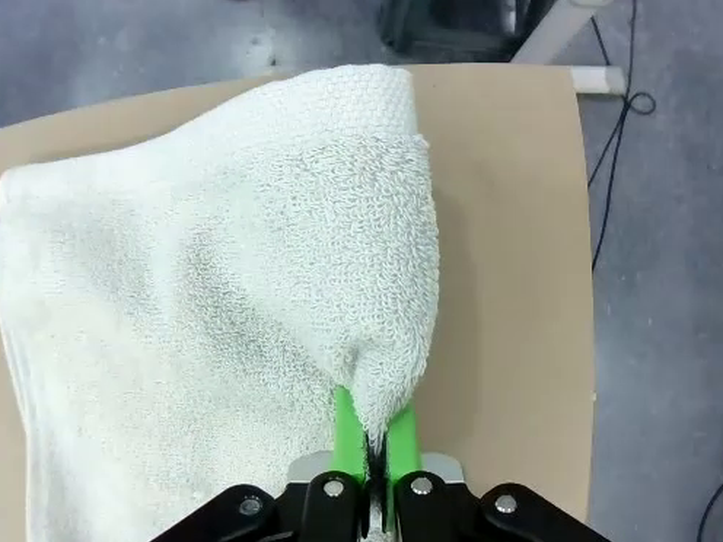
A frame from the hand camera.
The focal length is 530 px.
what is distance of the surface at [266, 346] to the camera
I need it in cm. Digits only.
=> 16.2
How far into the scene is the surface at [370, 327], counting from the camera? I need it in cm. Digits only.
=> 13.6
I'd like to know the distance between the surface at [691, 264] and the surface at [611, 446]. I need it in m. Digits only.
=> 0.460
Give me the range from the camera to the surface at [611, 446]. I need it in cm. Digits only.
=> 108.7
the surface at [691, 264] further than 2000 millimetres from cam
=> No
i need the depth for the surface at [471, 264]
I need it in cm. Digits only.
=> 19.5
